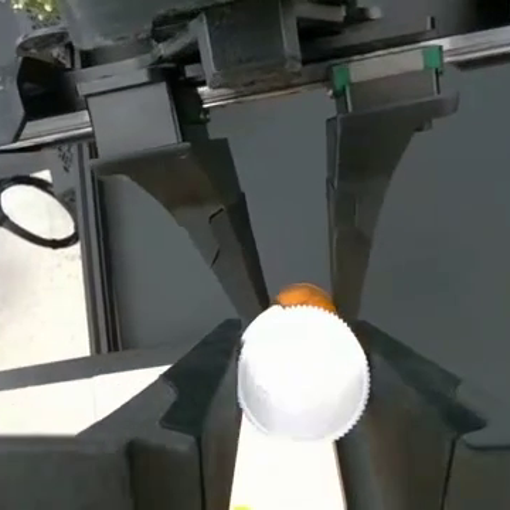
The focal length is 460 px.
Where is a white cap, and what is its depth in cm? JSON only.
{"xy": [302, 366], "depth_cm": 8.4}
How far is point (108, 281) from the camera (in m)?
0.45
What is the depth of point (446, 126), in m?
0.37
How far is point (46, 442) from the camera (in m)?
0.04
